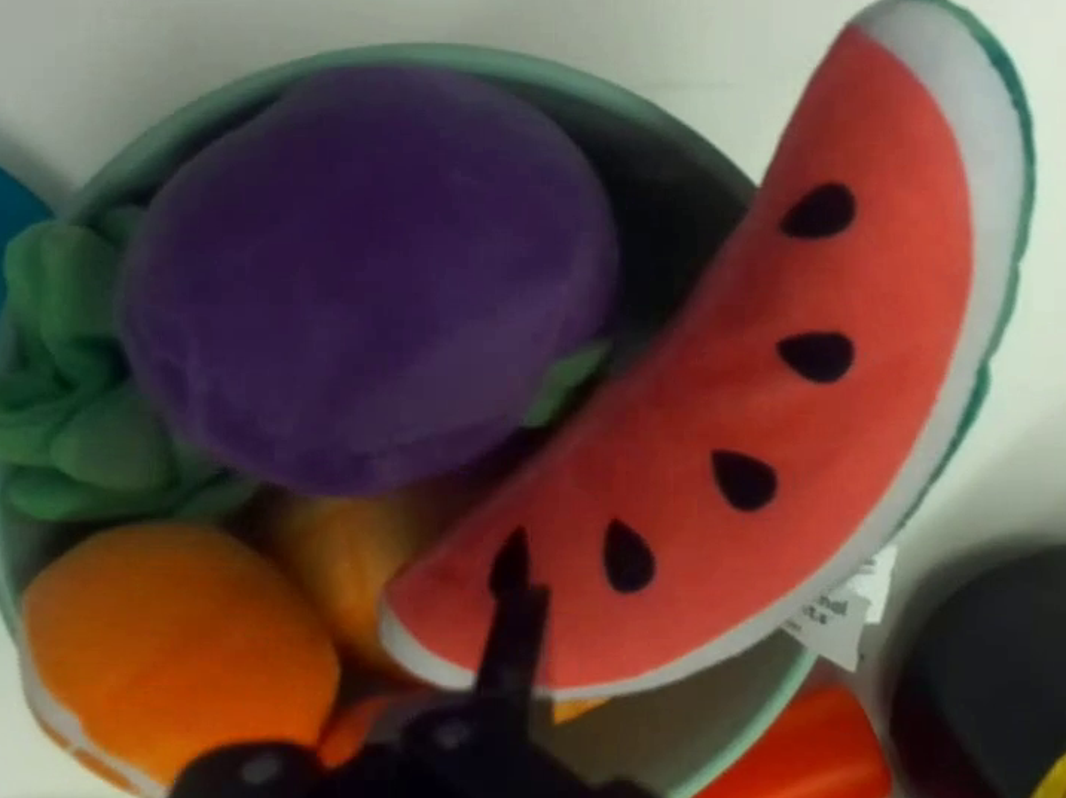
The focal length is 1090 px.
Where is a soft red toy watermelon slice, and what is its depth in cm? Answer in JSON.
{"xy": [775, 407], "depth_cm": 15.7}
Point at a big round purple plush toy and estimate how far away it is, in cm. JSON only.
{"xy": [366, 274], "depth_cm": 15.1}
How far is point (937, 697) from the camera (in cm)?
30.6
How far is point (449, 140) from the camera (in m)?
0.159
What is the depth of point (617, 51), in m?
0.268
